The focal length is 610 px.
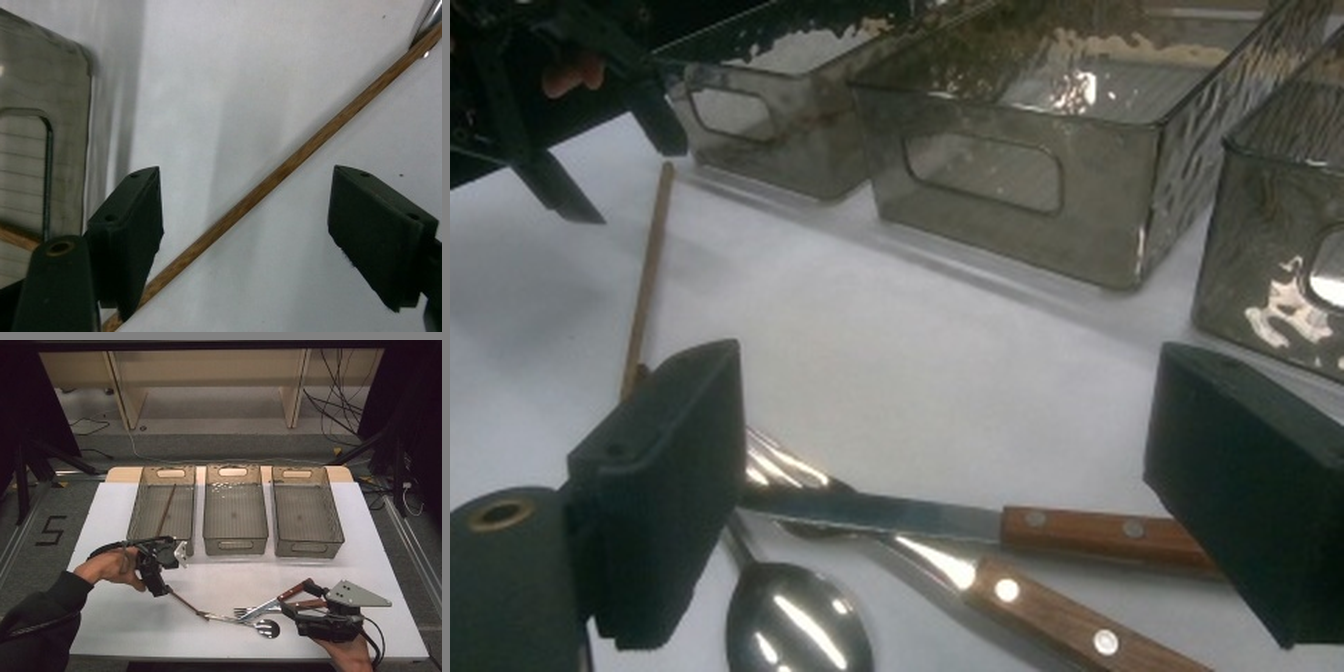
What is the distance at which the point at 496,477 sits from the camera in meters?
0.24

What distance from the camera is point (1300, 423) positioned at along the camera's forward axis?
7.2 cm

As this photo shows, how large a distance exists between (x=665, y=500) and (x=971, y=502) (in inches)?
5.78

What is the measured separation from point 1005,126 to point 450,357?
29.6cm

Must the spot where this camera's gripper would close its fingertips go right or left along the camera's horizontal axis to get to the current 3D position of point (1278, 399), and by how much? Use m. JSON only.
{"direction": "right", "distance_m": 0.042}

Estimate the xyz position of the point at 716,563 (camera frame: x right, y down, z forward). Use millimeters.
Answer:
(-59, 75, 197)

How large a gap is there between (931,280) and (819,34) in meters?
0.30

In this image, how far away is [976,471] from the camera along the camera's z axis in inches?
8.24

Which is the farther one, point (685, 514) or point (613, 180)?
point (613, 180)

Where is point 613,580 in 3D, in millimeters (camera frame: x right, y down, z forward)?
(-31, 27, 65)

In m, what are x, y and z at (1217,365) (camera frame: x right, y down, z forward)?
(0.046, 0.004, 0.087)

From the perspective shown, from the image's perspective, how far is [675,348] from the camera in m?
0.28

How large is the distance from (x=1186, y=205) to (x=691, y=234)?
268 mm

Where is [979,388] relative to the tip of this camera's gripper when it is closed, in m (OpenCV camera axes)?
(0.024, 0.012, 0.125)

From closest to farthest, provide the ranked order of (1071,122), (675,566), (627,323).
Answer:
(675,566) → (1071,122) → (627,323)

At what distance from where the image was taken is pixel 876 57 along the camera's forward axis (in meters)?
0.34

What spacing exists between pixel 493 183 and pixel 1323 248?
53.5 cm

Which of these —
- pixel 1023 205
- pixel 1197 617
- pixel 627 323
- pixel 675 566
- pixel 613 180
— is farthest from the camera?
pixel 613 180

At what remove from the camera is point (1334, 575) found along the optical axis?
0.07 metres

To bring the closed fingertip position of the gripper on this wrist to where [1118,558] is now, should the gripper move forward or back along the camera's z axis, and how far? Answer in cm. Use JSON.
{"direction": "forward", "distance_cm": 5.7}

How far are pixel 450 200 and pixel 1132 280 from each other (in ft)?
1.60

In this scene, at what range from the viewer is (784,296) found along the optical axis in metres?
0.30

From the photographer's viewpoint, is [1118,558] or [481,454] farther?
[481,454]

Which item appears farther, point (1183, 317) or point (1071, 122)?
point (1183, 317)

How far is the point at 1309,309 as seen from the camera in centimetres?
19.9

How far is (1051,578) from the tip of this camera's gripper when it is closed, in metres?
0.10

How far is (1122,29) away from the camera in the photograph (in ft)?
1.46
